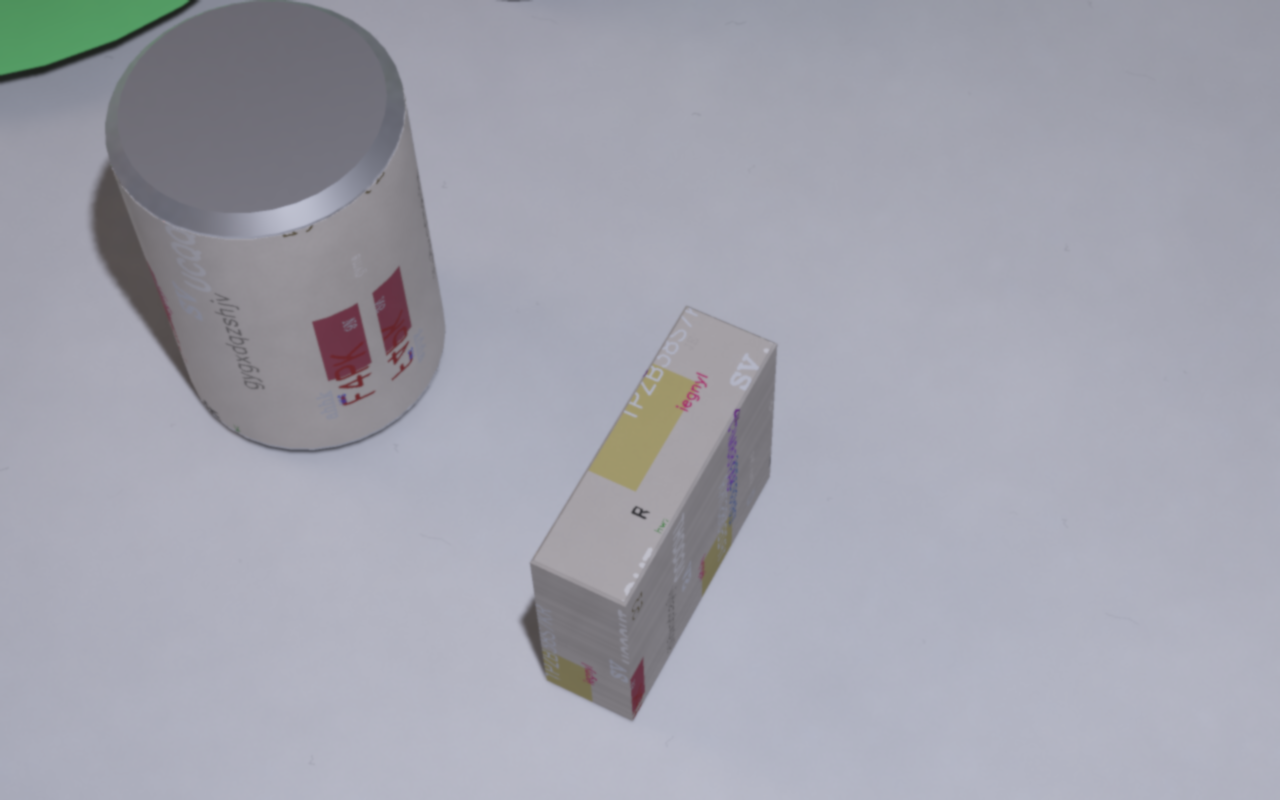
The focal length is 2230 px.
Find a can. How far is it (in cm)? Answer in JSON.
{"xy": [282, 219], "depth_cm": 52.9}
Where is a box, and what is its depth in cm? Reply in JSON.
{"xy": [656, 512], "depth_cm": 53.0}
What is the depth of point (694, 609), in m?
0.591
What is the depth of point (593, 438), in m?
0.621
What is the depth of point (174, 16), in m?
0.705
